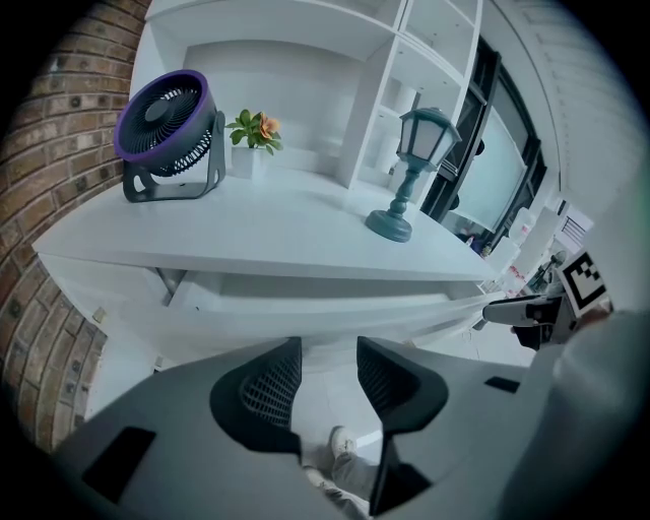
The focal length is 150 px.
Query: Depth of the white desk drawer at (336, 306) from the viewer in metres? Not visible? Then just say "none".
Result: 0.249 m
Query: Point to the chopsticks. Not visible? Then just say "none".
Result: none
